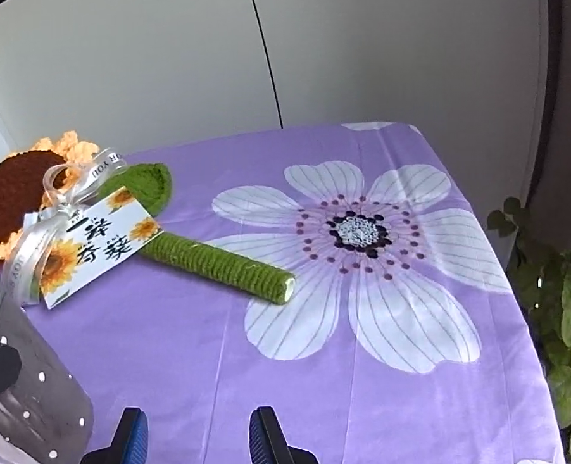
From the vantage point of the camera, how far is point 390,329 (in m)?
0.23

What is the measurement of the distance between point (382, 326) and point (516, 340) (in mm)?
92

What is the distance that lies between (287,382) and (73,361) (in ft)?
0.50

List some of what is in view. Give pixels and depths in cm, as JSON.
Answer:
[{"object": "card", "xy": [102, 252], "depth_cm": 28.2}, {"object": "crocheted sunflower", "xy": [26, 195], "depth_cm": 32.9}, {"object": "holder", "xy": [26, 397], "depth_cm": 12.7}, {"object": "flower-print purple tablecloth", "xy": [361, 328], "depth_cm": 23.5}, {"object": "green stem", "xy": [222, 264], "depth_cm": 26.4}]

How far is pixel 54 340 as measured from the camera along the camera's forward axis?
249 mm

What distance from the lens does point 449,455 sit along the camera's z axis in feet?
0.54

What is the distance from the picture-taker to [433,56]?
1.958ft

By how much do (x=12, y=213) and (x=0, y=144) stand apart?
1.456ft

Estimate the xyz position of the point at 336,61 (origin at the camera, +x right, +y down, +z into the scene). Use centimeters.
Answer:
(9.6, -28.7, 60.9)

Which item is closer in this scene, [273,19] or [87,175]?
[87,175]

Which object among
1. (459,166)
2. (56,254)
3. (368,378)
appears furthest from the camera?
(459,166)

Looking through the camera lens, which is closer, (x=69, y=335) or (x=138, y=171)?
(x=69, y=335)

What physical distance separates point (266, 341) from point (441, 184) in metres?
0.23

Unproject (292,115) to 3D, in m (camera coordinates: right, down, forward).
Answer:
(0.018, -0.206, 0.671)

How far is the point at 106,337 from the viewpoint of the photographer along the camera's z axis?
0.813 ft

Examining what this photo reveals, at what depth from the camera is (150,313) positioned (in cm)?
26.2

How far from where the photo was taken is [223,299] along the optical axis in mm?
265

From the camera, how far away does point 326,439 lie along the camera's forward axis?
0.18 meters
